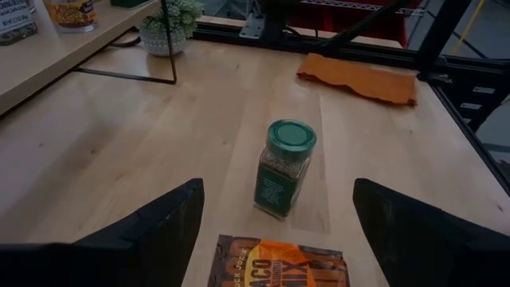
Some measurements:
[request] Please estimate how far the green-lidded jar located at (x=283, y=168) lies ahead of the gripper tips along its pointing axis.
[reply] 120mm
[request] Please say if the green-lidded jar located at (x=283, y=168) is on the left or right of the tool.
[reply] Right
